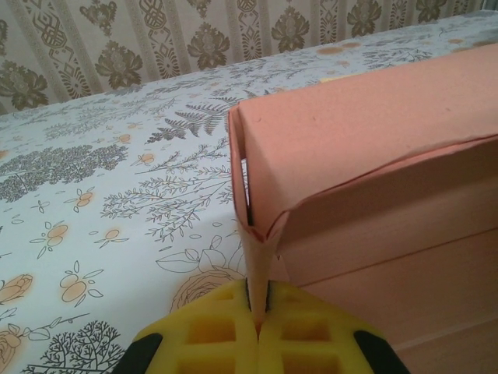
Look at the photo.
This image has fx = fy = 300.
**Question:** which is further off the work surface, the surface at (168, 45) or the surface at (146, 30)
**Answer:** The surface at (146, 30)

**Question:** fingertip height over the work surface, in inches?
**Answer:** 2 inches

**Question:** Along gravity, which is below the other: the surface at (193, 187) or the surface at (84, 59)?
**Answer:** The surface at (193, 187)

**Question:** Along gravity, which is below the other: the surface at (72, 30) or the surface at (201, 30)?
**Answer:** The surface at (201, 30)

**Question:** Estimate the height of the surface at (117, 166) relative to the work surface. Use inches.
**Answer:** 0 inches

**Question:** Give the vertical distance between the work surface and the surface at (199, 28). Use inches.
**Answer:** 2 inches

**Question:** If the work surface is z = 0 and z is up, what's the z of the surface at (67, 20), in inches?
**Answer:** 4 inches

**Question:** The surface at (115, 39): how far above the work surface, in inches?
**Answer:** 2 inches

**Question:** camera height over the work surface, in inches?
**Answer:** 5 inches

